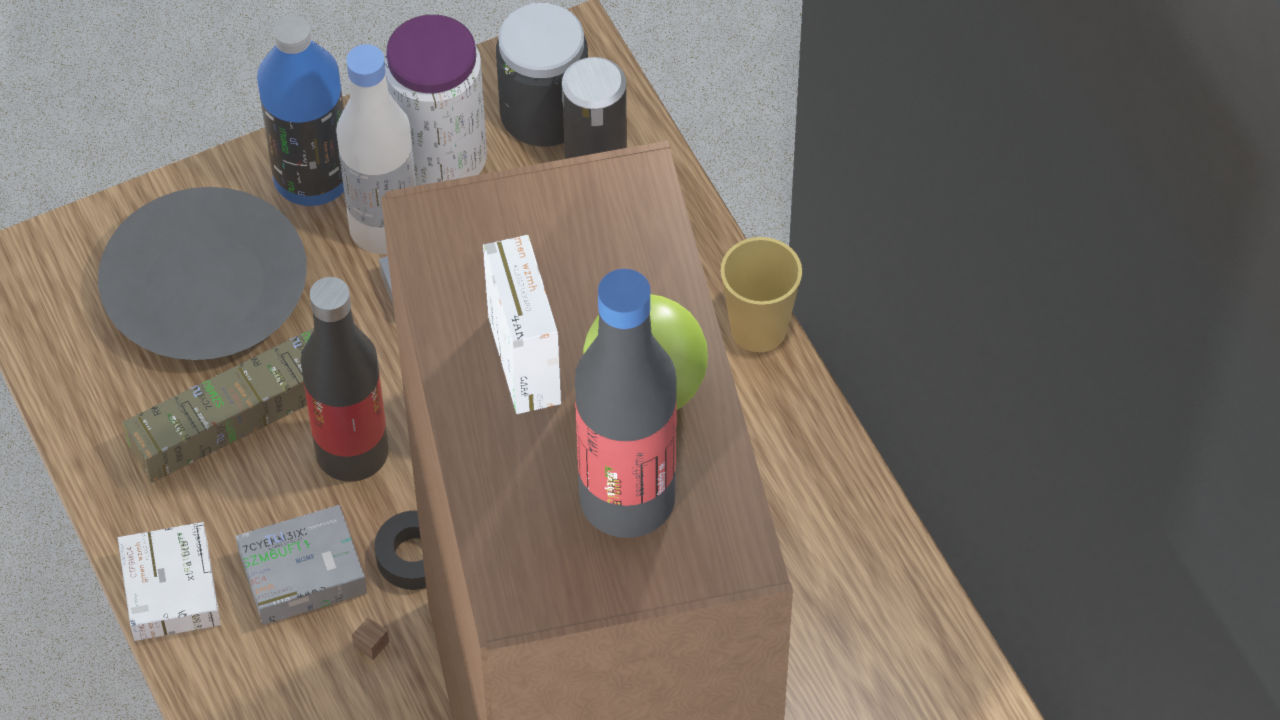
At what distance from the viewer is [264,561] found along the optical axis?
2.773 metres

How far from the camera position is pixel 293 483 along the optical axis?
111.97 inches

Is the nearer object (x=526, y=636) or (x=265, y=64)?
(x=526, y=636)

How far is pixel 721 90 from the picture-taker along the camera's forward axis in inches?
155.02

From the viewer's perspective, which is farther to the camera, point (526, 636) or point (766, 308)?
point (766, 308)

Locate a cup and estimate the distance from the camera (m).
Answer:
[760,291], 2.915 m

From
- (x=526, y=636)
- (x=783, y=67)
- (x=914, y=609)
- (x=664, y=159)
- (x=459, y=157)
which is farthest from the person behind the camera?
(x=783, y=67)

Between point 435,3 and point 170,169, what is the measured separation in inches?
40.81

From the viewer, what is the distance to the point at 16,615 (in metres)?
3.583

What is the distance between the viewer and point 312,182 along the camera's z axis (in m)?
2.963

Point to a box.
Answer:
(219, 410)

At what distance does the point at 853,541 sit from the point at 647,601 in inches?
27.03

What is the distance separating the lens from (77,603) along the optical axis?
3590 mm

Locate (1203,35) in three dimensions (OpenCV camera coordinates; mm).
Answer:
(402, -231, 2501)

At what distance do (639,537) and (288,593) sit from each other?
0.653 m

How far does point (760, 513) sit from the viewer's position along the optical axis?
7.150 feet

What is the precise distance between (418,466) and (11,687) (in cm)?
117.0

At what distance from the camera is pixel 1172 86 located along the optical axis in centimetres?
258.4

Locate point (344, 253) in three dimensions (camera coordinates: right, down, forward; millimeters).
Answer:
(-250, -90, 2965)
